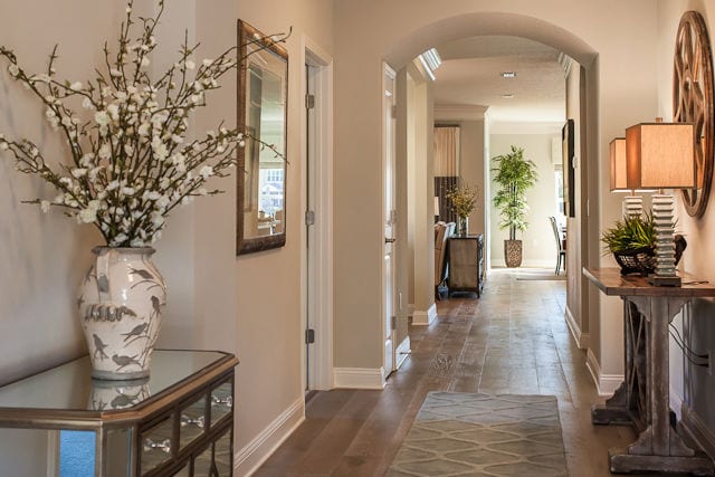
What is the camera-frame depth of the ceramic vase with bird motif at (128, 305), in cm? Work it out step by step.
Edge pixels: (123, 247), (121, 380)
Actual size across the line of sight: about 30.8 cm
Size in pixels = sqrt((123 - 121)^2 + (380 - 247)^2) = 133 px
Focal length: about 790 px
Depth = focal length * actual size / size in pixels = 790 * 30.8 / 133 = 182.9 cm
